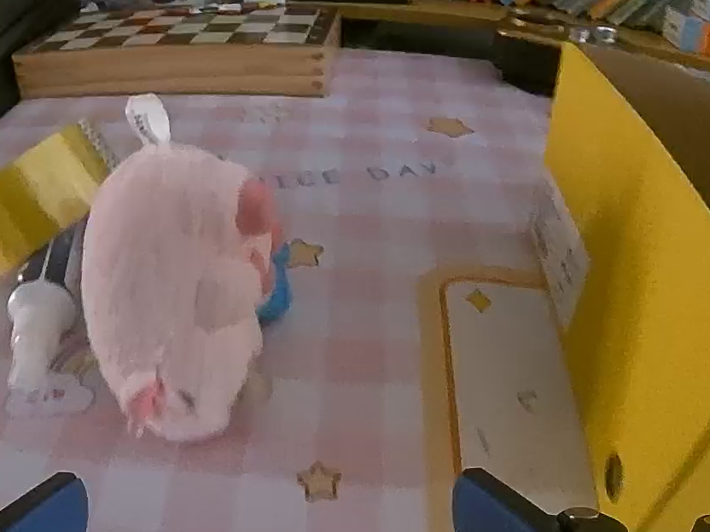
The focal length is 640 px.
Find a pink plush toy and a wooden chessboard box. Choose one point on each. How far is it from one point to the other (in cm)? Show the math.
Pink plush toy: at (183, 231), depth ≈ 21.3 cm
Wooden chessboard box: at (225, 49), depth ≈ 49.5 cm
Offset across the image ≈ 19.9 cm
Depth offset = 49.5 - 21.3 = 28.2 cm
Straight-line distance = sqrt(offset across the image^2 + depth offset^2) = sqrt(19.9^2 + 28.2^2) = 34.5 cm
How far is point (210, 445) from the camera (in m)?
0.25
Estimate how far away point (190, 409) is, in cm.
22.9
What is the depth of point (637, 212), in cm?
20.2
